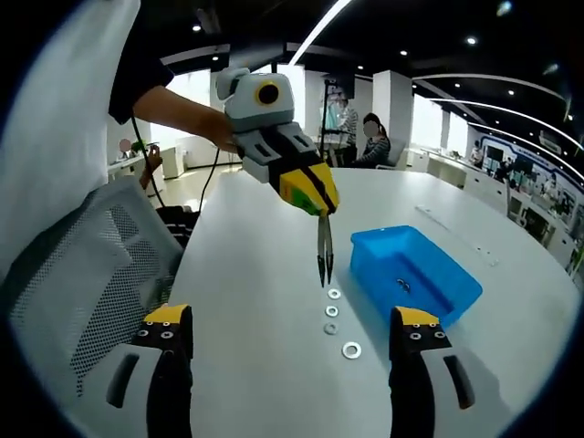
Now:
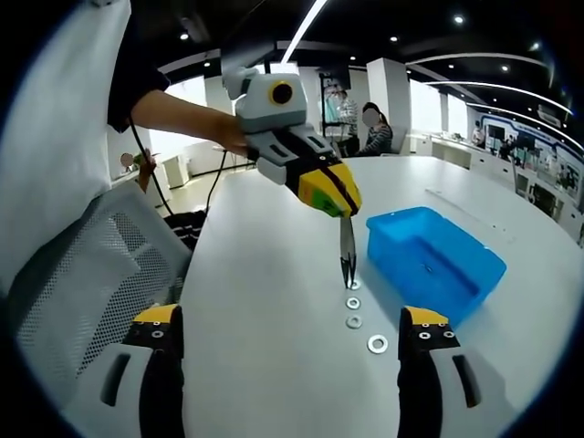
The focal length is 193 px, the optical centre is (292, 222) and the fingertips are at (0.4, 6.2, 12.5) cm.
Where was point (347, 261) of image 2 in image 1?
[323, 259]
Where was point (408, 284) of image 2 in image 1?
[386, 298]
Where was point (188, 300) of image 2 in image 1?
[177, 294]
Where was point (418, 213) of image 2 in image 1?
[402, 232]
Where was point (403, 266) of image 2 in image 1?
[383, 281]
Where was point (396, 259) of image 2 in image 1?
[377, 274]
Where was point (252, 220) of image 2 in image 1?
[241, 220]
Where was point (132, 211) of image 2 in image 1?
[130, 205]
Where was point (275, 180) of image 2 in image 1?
[259, 179]
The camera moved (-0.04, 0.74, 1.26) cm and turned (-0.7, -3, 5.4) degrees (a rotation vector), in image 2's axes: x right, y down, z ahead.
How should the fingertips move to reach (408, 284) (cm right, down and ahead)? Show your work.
Match in image 1: (386, 298)
Lens distortion: too large to triangulate
Depth by eye ≈ 16.4 cm
Right of the camera ≈ 11.7 cm
Down from the camera ≈ 6.3 cm
Offset = (right, down, depth) − fingertips = (11.7, 6.3, 16.4) − (0.4, 6.2, 12.5) = (11.3, 0.1, 3.9) cm
Between the fingers? no
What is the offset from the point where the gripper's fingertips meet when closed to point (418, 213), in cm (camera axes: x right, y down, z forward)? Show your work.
Match in image 1: (402, 232)
Lens distortion: too large to triangulate
Depth by eye ≈ 24.6 cm
Right of the camera ≈ 18.9 cm
Down from the camera ≈ -1.3 cm
Offset = (right, down, depth) − fingertips = (18.9, -1.3, 24.6) − (0.4, 6.2, 12.5) = (18.5, -7.5, 12.1) cm
Between the fingers? no
